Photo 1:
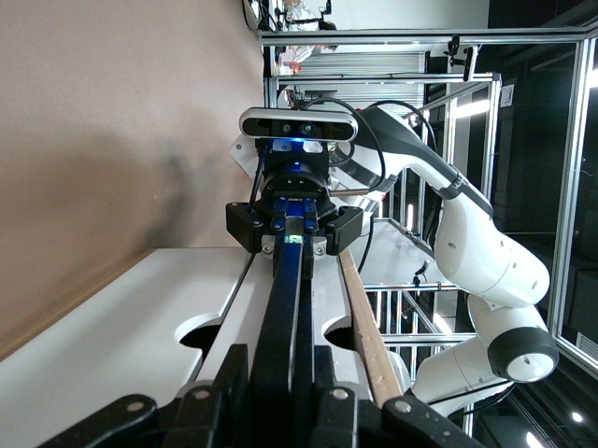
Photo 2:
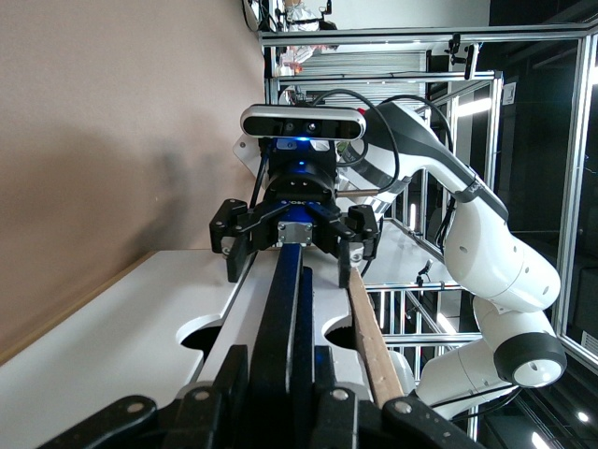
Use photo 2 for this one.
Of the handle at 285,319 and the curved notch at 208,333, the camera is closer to the handle.
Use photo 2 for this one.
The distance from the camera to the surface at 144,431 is 105 mm.
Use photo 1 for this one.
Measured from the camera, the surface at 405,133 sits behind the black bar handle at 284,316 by 332 mm.
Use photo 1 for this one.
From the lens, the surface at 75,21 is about 263 mm away.
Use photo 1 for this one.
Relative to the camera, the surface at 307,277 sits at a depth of 239 mm.
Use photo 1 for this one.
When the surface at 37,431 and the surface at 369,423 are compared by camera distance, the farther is the surface at 37,431.
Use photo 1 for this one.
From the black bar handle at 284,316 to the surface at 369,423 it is 56 mm.
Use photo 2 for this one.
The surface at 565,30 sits 1253 mm from the camera.
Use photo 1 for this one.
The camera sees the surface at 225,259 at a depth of 322 mm.
